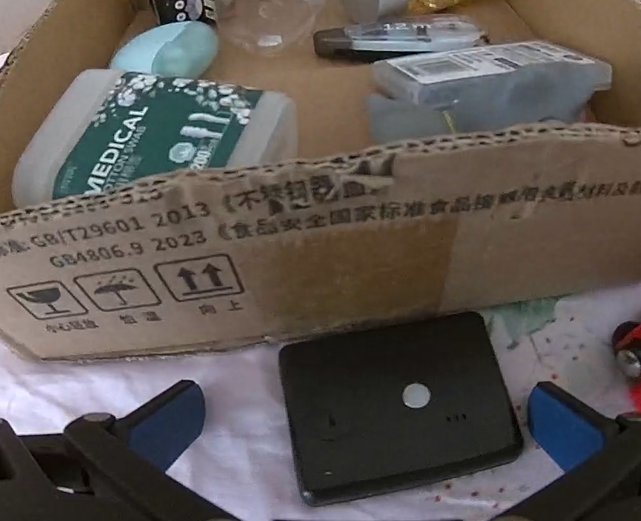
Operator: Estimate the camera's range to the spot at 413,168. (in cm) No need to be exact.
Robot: 10 cm
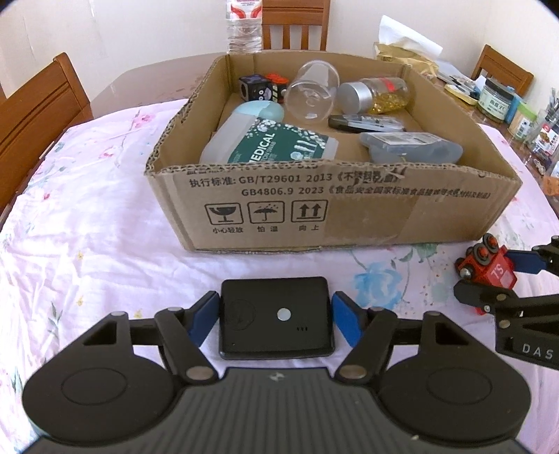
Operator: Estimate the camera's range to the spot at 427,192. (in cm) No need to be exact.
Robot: 13 cm
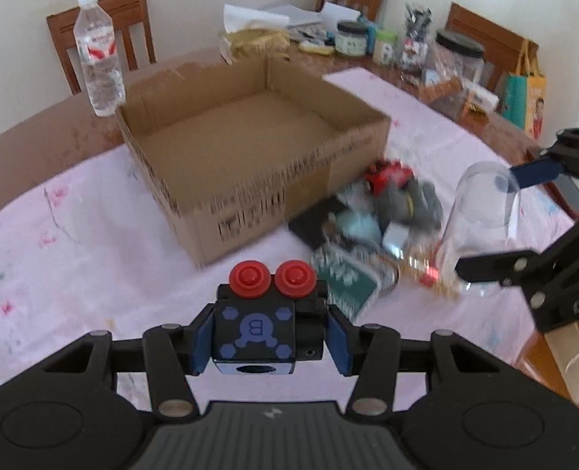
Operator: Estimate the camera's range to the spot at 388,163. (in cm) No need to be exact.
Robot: 36 cm
